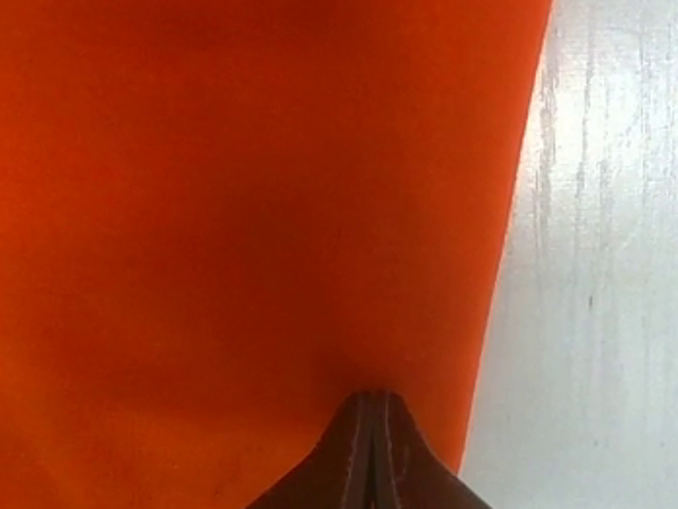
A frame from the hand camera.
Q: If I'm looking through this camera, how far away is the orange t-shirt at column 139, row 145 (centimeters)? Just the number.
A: 14
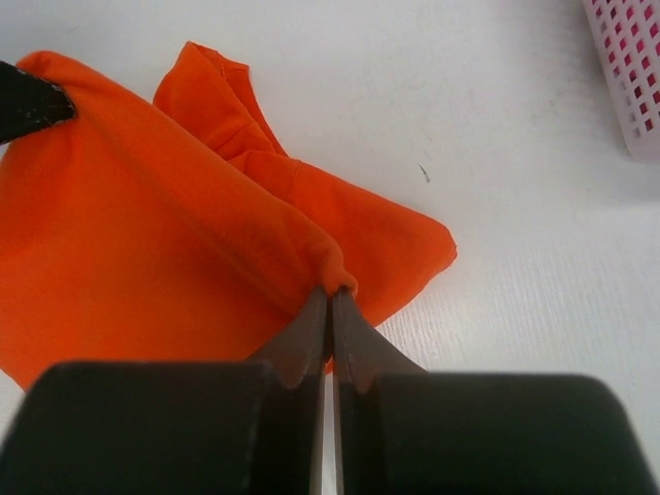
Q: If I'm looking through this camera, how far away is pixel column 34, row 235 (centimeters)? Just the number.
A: 20
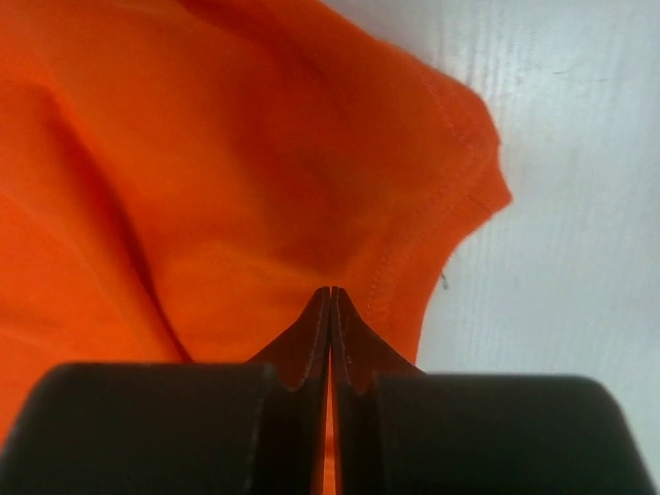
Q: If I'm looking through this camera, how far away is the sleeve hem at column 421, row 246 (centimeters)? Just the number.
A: 16
